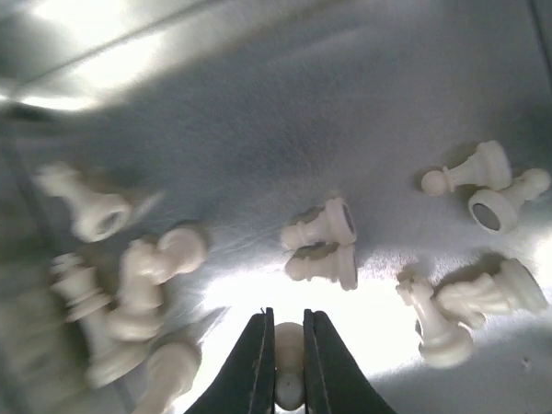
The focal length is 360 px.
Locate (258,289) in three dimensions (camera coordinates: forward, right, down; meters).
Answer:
(0.131, -0.006, 0.030)

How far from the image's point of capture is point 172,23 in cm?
11.9

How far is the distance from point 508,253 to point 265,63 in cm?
10.6

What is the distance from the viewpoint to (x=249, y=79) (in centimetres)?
12.1

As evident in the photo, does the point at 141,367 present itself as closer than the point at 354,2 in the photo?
No

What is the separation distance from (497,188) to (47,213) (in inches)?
6.04

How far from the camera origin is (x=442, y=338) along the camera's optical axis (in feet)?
0.427

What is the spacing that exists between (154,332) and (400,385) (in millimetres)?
92

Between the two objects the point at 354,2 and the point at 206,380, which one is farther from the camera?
the point at 206,380

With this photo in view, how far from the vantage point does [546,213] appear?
0.121 meters

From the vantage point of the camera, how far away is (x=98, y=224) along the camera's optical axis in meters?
0.116

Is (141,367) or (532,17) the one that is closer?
(532,17)

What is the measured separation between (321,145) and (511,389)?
0.115 metres

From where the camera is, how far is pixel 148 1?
0.388ft

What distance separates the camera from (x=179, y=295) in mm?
133

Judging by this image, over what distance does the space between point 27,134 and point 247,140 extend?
0.258ft

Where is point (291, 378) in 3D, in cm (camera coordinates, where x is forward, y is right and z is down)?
(8.0, 0.3, 3.8)

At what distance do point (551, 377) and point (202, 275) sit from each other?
13.3 cm

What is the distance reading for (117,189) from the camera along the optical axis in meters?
0.129

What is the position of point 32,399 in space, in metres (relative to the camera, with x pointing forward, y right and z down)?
(0.103, -0.070, 0.055)

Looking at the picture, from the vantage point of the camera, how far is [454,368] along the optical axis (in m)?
0.132
